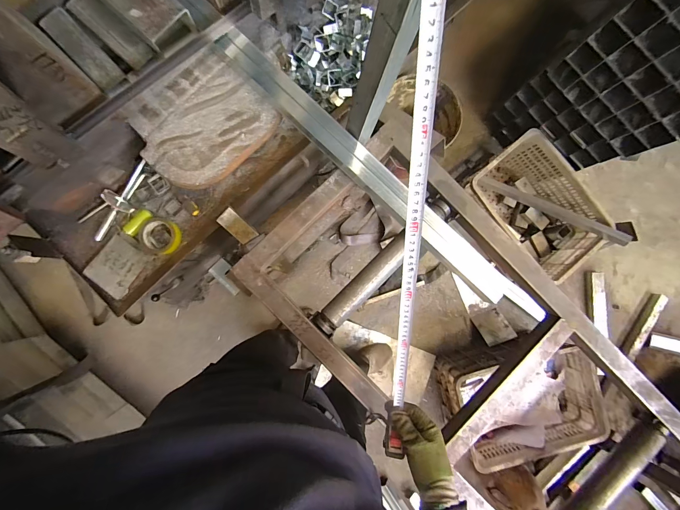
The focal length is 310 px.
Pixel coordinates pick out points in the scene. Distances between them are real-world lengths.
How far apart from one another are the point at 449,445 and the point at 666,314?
1578 millimetres

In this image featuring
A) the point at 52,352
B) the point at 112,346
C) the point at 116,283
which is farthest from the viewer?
the point at 112,346

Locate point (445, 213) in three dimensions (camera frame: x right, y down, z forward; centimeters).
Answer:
(26.3, -10.4, 75.9)

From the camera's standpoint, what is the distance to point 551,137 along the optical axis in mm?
1182

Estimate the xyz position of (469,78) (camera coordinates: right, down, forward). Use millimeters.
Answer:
(606, -825, 1424)

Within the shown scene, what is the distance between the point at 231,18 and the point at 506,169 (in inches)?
49.01

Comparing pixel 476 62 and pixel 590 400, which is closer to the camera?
pixel 590 400

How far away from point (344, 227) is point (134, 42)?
37.38 inches

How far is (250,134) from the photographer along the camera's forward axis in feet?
2.363

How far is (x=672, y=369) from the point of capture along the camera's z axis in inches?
61.50

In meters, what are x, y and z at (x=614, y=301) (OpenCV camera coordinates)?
(1.345, 0.226, 1.498)

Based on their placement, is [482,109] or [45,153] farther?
[482,109]

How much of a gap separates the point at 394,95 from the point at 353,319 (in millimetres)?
938

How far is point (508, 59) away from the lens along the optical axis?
133.4cm

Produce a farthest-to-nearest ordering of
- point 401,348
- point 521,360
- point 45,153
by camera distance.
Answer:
point 521,360 > point 45,153 > point 401,348

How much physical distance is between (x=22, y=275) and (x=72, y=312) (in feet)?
0.791

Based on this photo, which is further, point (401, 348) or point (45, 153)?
point (45, 153)

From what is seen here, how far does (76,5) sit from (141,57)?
0.185 m

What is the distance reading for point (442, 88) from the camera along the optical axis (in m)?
1.094

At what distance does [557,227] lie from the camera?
1342 mm

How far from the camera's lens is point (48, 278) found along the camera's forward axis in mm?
1342

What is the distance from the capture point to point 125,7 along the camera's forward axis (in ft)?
2.033

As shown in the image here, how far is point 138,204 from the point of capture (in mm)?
894
